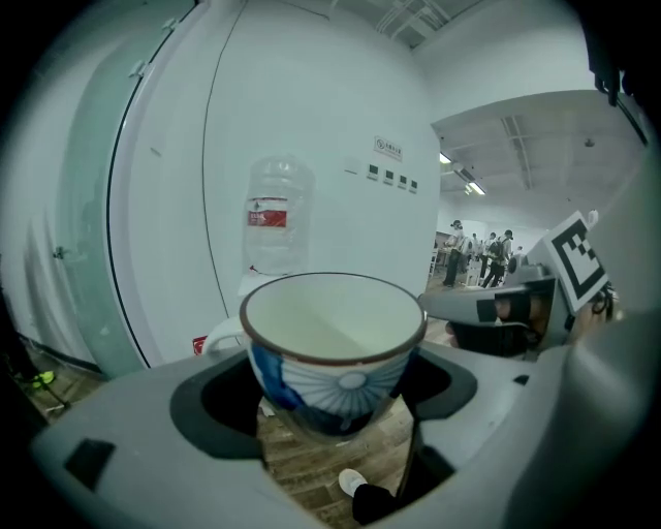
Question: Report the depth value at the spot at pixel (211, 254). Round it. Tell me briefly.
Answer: Depth: 61 cm.

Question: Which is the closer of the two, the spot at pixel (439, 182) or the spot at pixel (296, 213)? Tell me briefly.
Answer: The closer one is the spot at pixel (296, 213).

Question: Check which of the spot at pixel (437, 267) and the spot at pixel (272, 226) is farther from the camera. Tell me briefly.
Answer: Farther: the spot at pixel (437, 267)

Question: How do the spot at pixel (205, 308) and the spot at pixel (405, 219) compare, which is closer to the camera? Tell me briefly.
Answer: Pretty sure it's the spot at pixel (205, 308).

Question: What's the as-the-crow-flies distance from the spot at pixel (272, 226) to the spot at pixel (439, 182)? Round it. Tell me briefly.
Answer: Just about 154 cm.

